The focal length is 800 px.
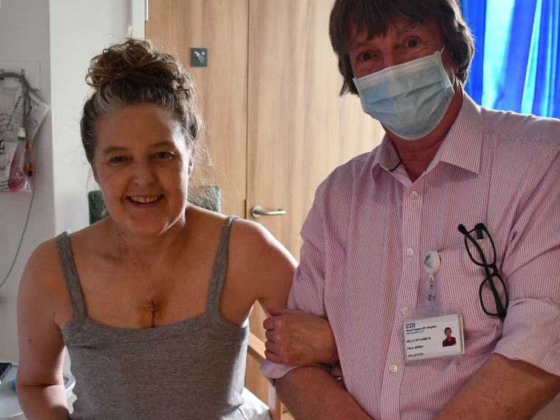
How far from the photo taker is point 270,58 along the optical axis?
3.72 meters

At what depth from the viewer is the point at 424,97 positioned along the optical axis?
4.09ft

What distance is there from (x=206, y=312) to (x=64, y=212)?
1865 mm

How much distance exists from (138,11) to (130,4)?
0.04 meters

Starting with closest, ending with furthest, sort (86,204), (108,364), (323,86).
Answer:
(108,364) < (86,204) < (323,86)

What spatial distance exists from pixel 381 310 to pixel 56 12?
2189 millimetres

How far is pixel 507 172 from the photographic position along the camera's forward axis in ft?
3.88

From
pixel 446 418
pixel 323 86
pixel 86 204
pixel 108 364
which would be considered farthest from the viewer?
pixel 323 86

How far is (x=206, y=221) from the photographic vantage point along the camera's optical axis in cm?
149

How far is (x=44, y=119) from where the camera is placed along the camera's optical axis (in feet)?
9.95

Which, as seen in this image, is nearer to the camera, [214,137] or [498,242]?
[498,242]

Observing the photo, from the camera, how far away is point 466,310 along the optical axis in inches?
46.3

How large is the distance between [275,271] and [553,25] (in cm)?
368

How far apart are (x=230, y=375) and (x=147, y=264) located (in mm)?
244

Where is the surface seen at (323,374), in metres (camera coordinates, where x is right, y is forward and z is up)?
(0.07, 1.30, -0.27)

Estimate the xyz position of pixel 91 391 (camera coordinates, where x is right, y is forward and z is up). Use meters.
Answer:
(-0.33, 1.41, -0.32)

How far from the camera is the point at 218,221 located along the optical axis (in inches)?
58.6

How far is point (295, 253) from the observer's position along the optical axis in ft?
13.0

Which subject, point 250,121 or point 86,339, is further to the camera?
point 250,121

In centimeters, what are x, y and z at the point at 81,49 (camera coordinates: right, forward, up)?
(-75, 311, 61)

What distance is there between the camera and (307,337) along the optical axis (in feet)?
4.28

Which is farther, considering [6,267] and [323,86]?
[323,86]

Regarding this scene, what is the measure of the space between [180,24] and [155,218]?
2177 millimetres
